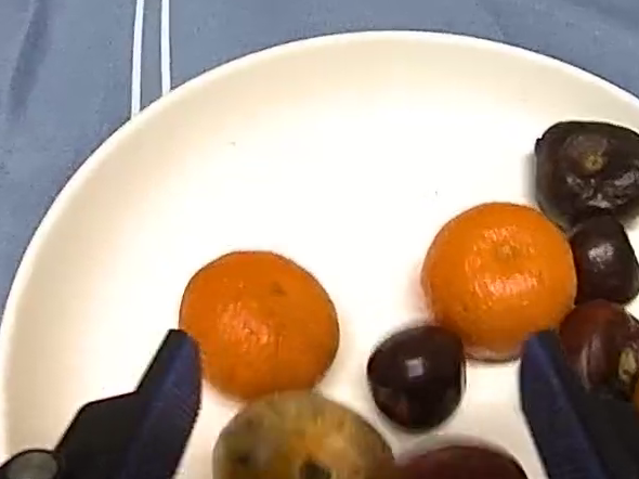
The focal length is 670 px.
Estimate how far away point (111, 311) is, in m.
0.19
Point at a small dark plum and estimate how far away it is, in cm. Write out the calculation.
Pixel: (415, 377)
Edge pixels: (369, 391), (465, 367)
Size in the image = √((465 − 369)² + (391 − 367)²) = 99 px
Physical size ≈ 2.7 cm
Depth = focal length × physical size ÷ size in the image = 670 × 2.7 ÷ 99 = 18.3 cm
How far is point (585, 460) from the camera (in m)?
0.08
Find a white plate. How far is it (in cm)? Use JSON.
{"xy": [359, 57], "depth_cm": 25.0}
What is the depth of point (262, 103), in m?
0.24
